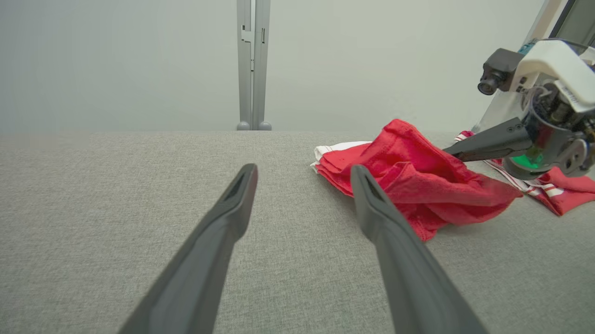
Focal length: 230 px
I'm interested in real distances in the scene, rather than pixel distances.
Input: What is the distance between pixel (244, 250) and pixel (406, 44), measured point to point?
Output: 0.775 metres
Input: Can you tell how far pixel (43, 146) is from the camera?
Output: 0.292 metres
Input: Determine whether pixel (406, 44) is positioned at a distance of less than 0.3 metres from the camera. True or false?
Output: False
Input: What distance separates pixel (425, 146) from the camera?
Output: 0.225 metres
